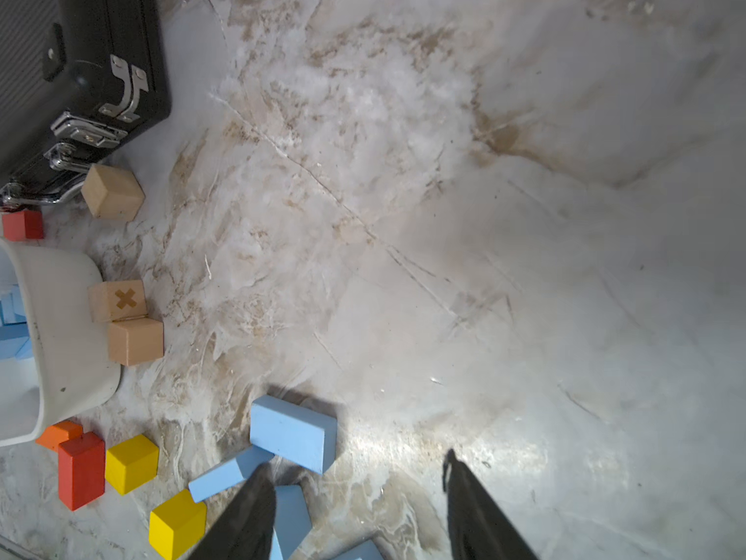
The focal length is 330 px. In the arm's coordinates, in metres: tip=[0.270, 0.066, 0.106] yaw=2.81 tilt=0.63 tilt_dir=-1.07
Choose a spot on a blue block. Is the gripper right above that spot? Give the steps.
Blue block: at (292, 432)
Going straight down, the gripper lands at: (445, 384)
Offset right in the image ~ -0.092 m
Offset up in the image ~ -0.039 m
Image right, in the arm's axes = (cos(yaw), sin(yaw)) = (cos(2.81), sin(2.81)) = (-0.946, 0.326)
Image up, in the arm's axes = (-sin(yaw), cos(yaw)) = (-0.326, -0.946)
Move = offset right * image right + offset up * image up = -0.092 * (-0.946, 0.326) + (-0.039) * (-0.326, -0.946) = (0.100, 0.007) m
Goal = tip + move = (0.270, 0.066) + (0.100, 0.007) = (0.370, 0.073) m
Length of the move = sqrt(0.100**2 + 0.007**2) = 0.100 m
Lined up (within 0.02 m)? 0.100 >= 0.02, so no
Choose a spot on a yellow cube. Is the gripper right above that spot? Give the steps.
Yellow cube: at (177, 520)
Going straight down, the gripper lands at: (445, 384)
Offset right in the image ~ -0.204 m
Offset up in the image ~ -0.129 m
Image right, in the arm's axes = (cos(yaw), sin(yaw)) = (cos(2.81), sin(2.81)) = (-0.946, 0.326)
Image up, in the arm's axes = (-sin(yaw), cos(yaw)) = (-0.326, -0.946)
Move = offset right * image right + offset up * image up = -0.204 * (-0.946, 0.326) + (-0.129) * (-0.326, -0.946) = (0.235, 0.056) m
Goal = tip + move = (0.270, 0.066) + (0.235, 0.056) = (0.505, 0.122) m
Length of the move = sqrt(0.235**2 + 0.056**2) = 0.242 m
Lined up (within 0.02 m)? 0.242 >= 0.02, so no
